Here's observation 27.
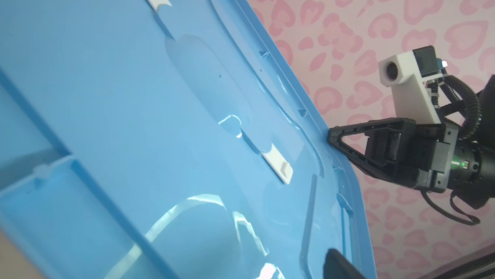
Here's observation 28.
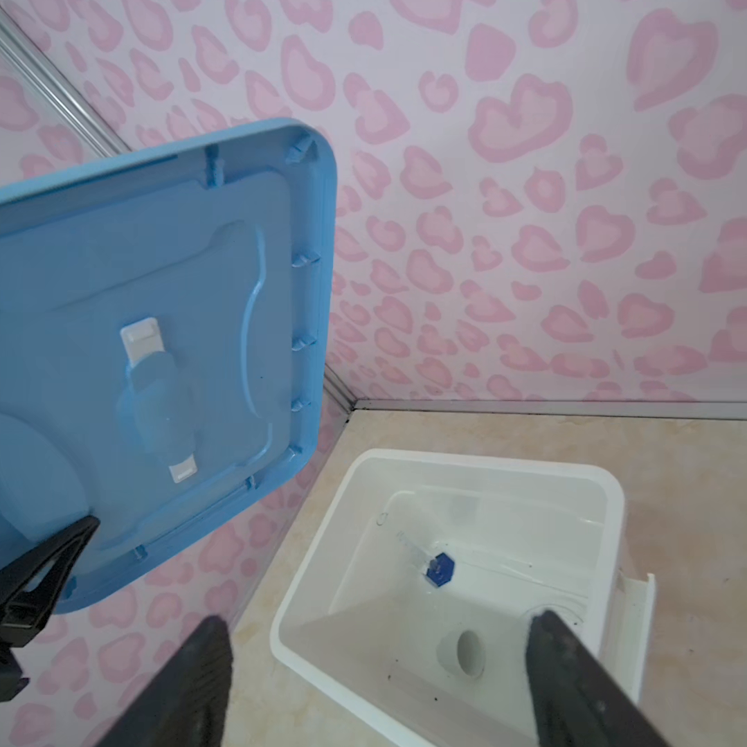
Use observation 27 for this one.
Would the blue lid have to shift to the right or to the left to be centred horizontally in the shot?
right
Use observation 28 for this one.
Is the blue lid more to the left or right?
left
